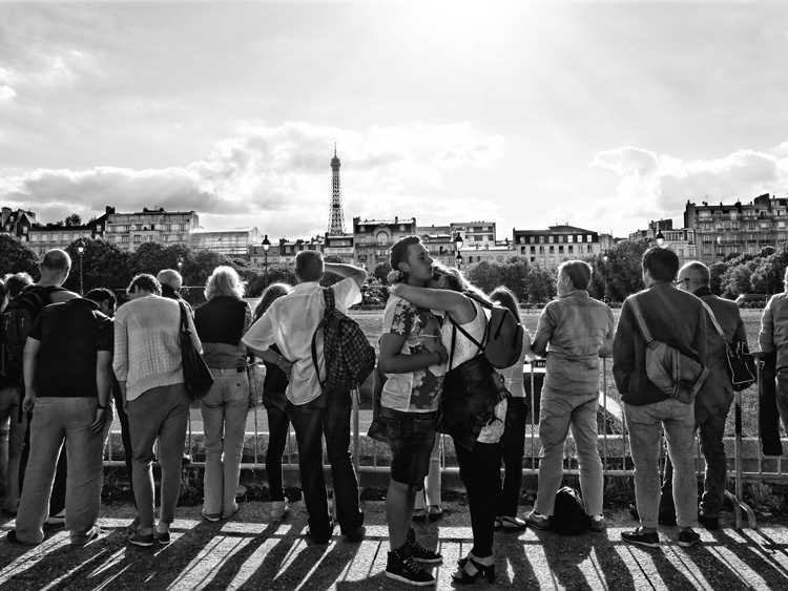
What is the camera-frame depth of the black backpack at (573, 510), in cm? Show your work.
Edges: (569, 487), (569, 535)
Actual size across the view ~ 38.2 cm
Apparent size = 535 - 487 = 48 px
Focal length ~ 640 px
Distance from the camera = focal length * actual size / apparent size = 640 * 38.2 / 48 = 509.3 cm
